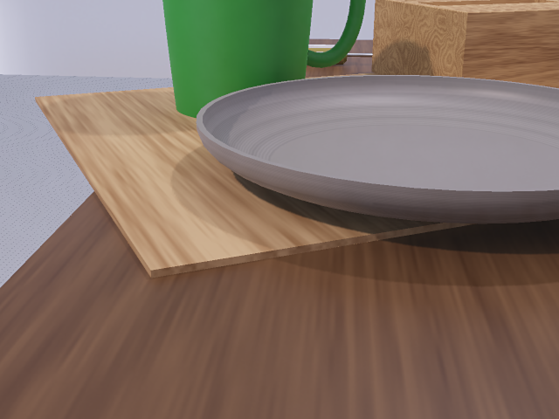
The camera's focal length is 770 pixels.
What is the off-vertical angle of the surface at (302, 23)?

4 deg.

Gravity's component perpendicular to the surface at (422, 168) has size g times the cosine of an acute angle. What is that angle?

0 deg.

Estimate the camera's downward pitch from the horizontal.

20 deg.

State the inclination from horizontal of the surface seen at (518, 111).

32 deg.

